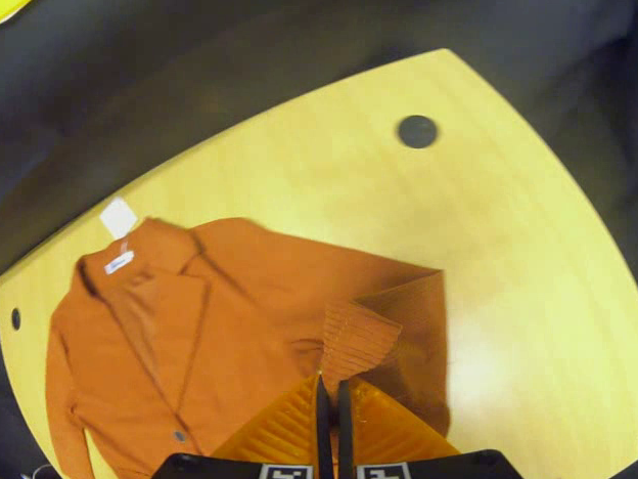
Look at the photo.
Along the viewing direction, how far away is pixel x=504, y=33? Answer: Somewhere near 20cm.
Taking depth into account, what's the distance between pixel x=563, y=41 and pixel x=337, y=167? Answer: Estimated: 27cm.
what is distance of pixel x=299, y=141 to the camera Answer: Its depth is about 26cm.
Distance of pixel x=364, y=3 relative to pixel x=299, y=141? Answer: ~15cm
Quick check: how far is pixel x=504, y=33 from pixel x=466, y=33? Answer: They're about 4cm apart.
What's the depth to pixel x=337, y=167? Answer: Maybe 24cm.
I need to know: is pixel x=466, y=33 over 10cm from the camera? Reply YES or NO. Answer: YES
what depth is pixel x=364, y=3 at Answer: It's 19cm away.
